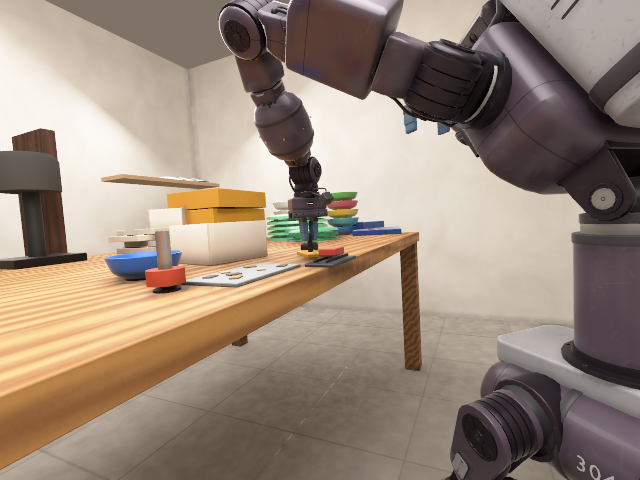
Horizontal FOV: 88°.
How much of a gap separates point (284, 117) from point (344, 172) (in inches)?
91.90

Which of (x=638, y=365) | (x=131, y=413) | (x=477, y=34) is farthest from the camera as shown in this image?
(x=131, y=413)

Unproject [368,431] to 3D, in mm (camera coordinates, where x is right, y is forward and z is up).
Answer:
(195, 1340, -771)

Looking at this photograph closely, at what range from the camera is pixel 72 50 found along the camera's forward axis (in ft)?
8.630

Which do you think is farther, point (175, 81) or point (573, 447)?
point (175, 81)

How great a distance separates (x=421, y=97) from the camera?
21.46 inches

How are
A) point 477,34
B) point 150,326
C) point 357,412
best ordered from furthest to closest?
point 357,412, point 477,34, point 150,326

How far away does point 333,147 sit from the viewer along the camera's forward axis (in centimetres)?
304.2

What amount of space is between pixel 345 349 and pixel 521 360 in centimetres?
164.3

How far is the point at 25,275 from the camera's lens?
89.0cm

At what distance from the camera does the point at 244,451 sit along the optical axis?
126.6 cm

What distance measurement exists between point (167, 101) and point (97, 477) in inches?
129.91

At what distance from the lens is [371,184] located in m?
2.921

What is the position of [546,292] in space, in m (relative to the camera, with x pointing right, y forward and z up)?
(1.658, 2.436, -0.384)

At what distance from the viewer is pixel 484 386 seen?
2.192 ft

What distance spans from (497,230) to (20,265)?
274.6cm

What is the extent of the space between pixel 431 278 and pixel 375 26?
250.8 centimetres

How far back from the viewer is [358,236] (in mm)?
1760

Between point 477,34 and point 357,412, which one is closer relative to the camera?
point 477,34

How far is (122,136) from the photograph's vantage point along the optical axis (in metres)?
2.986

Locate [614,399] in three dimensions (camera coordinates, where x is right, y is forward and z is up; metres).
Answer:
(0.435, 0.491, -0.235)

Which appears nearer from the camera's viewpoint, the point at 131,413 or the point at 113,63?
the point at 131,413

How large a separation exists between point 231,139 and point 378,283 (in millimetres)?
2129
